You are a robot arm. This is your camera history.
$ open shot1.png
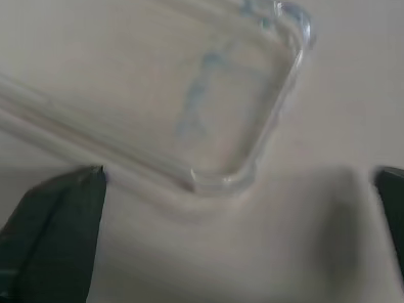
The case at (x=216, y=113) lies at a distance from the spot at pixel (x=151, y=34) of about 3.1 cm.
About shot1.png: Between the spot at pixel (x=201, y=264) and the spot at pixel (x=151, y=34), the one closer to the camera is the spot at pixel (x=201, y=264).
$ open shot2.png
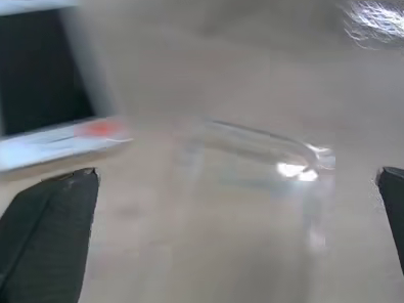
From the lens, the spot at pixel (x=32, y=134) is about 17.2 cm away.
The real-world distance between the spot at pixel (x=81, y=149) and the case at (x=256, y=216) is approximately 7.8 cm.
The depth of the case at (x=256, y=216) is 16.1 cm.
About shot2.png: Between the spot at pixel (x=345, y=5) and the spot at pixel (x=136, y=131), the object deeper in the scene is the spot at pixel (x=345, y=5).
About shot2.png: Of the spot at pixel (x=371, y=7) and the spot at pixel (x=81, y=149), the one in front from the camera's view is the spot at pixel (x=81, y=149).
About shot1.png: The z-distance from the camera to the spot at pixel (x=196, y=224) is 10.0 cm.
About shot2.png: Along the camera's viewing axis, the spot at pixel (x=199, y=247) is 15.0 cm out.
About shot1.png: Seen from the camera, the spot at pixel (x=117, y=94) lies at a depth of 10.9 cm.
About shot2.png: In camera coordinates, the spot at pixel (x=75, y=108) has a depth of 18.4 cm.
